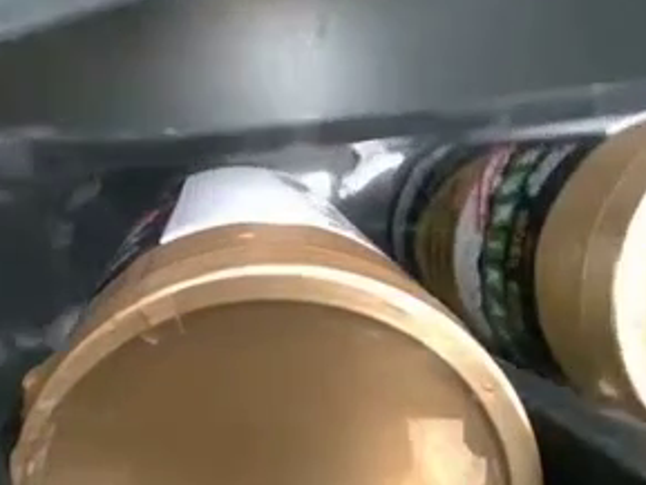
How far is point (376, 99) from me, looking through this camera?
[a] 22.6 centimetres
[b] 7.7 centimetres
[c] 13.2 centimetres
[a] 22.6 centimetres
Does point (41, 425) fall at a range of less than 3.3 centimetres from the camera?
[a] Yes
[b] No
[b] No
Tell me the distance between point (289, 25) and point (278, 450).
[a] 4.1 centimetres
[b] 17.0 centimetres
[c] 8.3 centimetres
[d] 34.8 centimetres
[b] 17.0 centimetres
